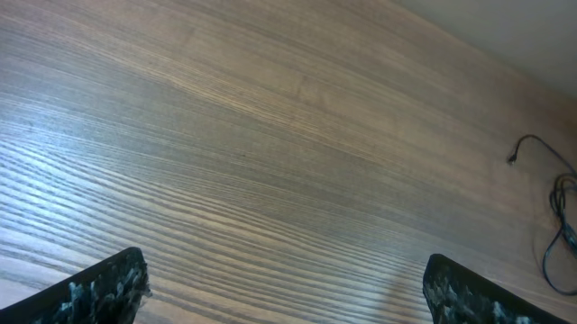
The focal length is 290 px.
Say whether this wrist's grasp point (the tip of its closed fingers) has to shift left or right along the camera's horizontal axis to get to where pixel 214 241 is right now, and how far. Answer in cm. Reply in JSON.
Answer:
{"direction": "left", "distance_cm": 7.8}

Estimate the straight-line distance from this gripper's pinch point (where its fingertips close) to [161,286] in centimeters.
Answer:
23.2

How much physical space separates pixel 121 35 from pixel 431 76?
1.688ft

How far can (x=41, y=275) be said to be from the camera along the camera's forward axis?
0.809 feet

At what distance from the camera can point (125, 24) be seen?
14.17 inches

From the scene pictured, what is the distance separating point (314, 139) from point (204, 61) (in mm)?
177

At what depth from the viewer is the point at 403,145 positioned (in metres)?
0.457

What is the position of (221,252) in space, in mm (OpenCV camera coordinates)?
(-71, 94, 305)

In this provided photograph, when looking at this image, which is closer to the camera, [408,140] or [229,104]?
[229,104]

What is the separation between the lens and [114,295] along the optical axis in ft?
0.261

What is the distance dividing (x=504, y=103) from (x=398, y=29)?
28.2cm

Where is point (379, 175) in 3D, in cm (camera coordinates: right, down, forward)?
(12.9, 1.8, 41.9)

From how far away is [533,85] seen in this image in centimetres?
68.9

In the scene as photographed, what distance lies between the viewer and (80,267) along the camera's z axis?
25.8 centimetres

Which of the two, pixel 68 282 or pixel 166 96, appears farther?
pixel 166 96

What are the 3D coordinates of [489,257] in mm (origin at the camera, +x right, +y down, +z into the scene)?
(305, 145, 439)

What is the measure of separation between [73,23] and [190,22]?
0.440 feet

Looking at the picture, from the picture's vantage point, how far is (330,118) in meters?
0.424

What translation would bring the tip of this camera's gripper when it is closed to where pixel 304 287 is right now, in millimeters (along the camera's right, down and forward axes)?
(18, 105, 228)

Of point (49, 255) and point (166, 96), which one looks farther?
point (166, 96)

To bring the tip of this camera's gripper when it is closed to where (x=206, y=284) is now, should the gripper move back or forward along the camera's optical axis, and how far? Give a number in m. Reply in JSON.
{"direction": "forward", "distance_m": 0.194}

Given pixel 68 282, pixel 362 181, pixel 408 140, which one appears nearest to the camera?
pixel 68 282

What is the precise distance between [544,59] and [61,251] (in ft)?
3.145

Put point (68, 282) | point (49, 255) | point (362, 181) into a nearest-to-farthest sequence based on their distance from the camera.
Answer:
point (68, 282), point (49, 255), point (362, 181)

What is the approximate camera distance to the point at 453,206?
450 millimetres

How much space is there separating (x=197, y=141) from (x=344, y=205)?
7.83 inches

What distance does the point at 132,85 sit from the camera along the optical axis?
33.5 cm
